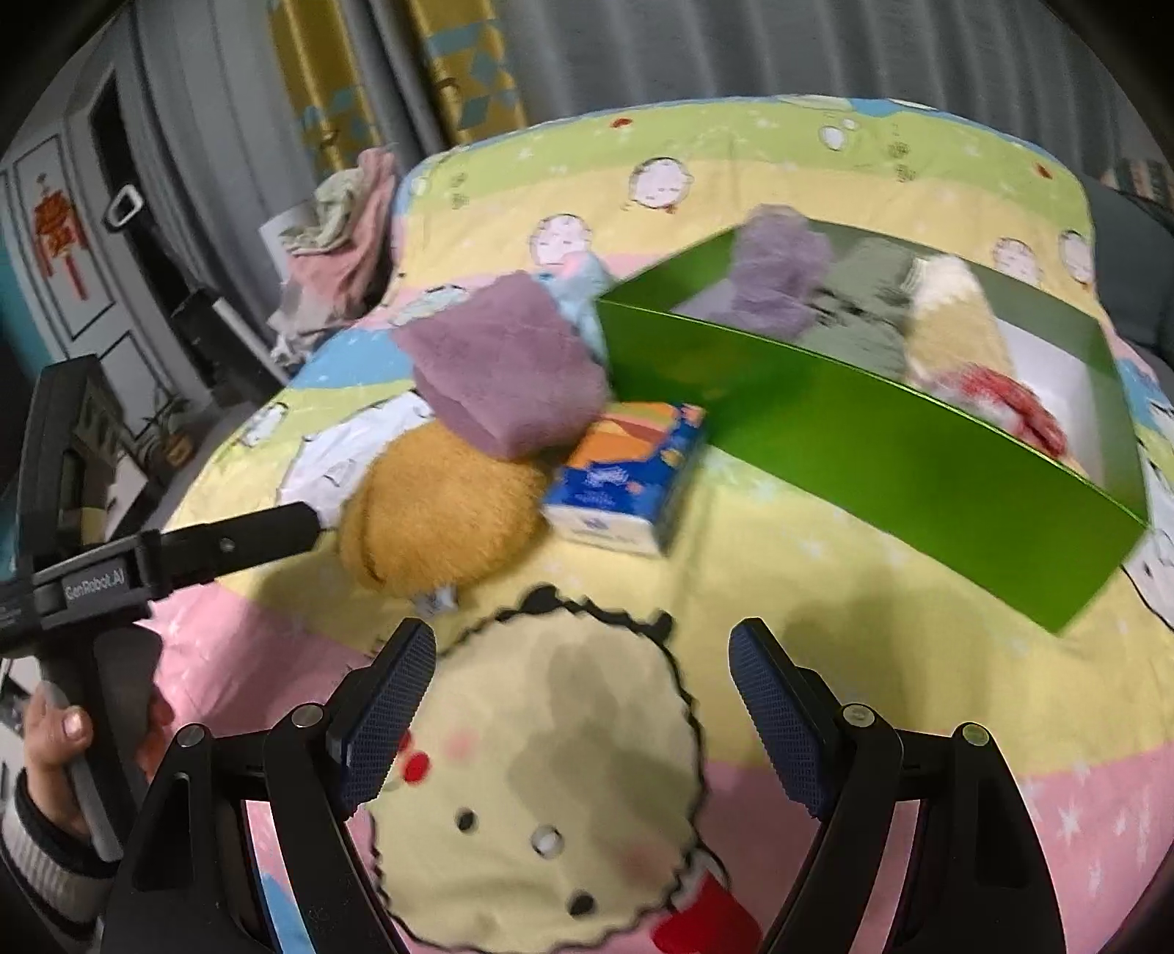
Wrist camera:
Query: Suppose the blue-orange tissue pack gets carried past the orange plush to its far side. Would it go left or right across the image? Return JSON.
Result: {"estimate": "left"}
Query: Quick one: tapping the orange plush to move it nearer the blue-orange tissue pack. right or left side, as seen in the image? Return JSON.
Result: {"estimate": "left"}
